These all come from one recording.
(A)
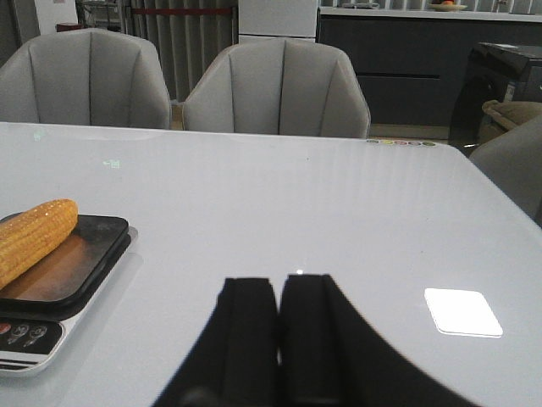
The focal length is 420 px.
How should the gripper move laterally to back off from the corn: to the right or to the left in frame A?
right

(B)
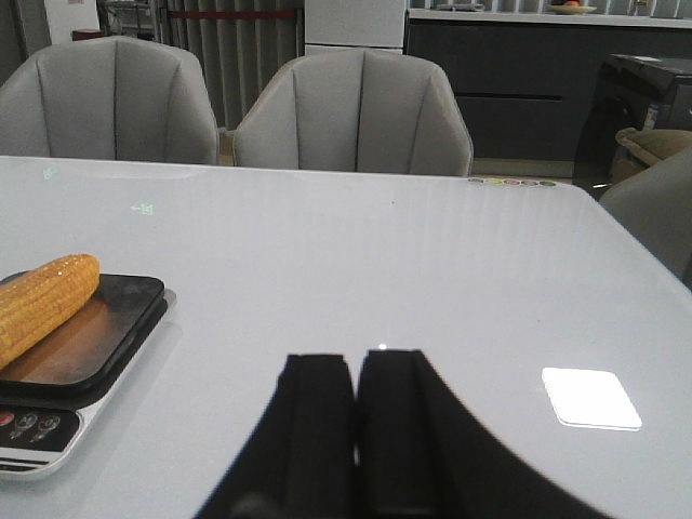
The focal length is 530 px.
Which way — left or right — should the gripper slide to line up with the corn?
left

